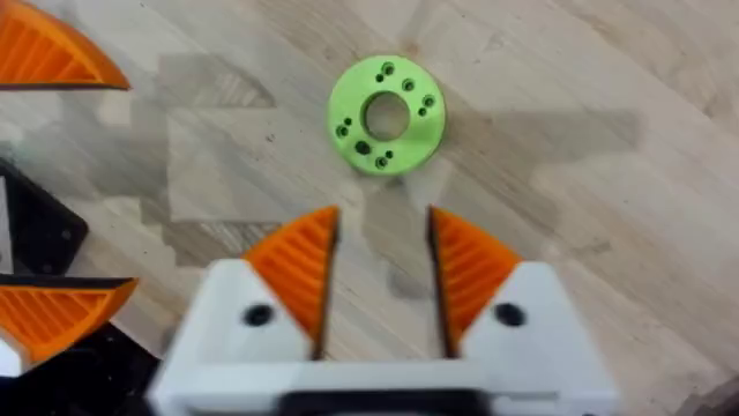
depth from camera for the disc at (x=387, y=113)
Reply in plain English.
The disc at (x=387, y=113) lies at roughly 13.1 inches from the camera.
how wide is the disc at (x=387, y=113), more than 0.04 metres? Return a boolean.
True
